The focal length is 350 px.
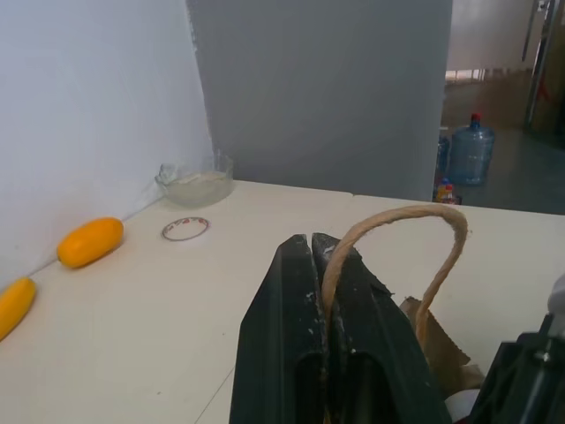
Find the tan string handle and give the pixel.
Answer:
[398, 215]

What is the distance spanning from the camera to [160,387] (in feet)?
1.049

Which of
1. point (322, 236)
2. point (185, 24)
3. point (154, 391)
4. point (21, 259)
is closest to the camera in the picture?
point (322, 236)

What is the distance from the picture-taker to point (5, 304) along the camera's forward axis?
0.421 meters

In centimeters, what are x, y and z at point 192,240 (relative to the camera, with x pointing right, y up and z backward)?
(-14.5, -4.4, -55.8)

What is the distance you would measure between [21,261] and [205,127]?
444 millimetres

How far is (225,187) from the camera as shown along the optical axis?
0.702 meters

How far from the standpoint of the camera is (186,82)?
0.727 meters

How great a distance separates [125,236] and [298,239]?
0.573 meters

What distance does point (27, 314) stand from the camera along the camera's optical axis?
1.440 ft

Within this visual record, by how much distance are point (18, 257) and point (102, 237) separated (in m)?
0.116

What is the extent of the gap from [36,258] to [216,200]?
30.6 centimetres

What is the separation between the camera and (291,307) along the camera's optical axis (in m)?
0.063

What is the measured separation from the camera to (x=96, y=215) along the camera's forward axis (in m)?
0.593

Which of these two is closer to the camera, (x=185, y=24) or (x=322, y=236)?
(x=322, y=236)

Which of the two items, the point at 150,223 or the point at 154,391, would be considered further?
the point at 150,223

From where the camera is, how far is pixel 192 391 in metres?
0.313

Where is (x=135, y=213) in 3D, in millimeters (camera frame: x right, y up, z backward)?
(-281, 0, -663)
